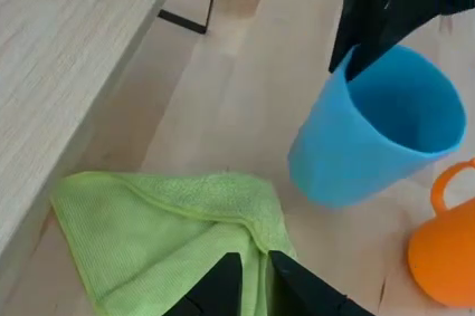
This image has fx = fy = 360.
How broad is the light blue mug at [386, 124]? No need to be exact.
approx. 3 inches

